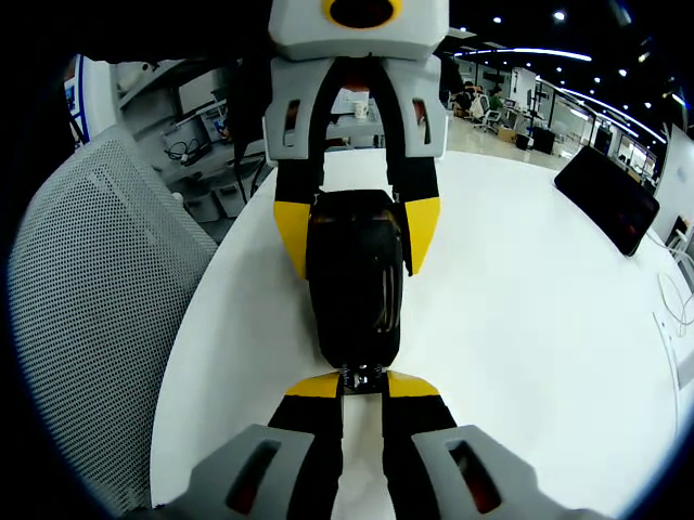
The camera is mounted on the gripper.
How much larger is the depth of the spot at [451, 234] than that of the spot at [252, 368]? approx. 85 millimeters
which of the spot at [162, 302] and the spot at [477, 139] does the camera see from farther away the spot at [477, 139]
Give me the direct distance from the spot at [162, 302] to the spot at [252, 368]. approx. 121 millimeters
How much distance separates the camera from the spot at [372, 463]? approx. 90 millimeters
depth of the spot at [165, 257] approx. 169 millimeters
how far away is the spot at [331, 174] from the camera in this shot approx. 333 millimeters
